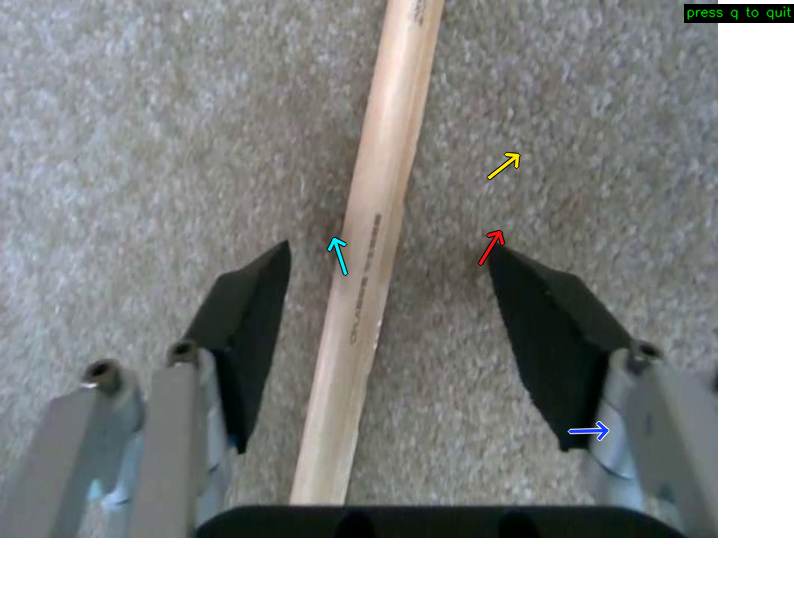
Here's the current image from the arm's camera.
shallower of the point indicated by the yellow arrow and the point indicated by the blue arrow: The point indicated by the blue arrow.
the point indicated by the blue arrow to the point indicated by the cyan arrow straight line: 11.1 centimetres.
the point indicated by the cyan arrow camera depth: 16.2 centimetres.
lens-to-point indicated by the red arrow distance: 14.9 centimetres.
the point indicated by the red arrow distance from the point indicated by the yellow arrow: 2.4 centimetres.
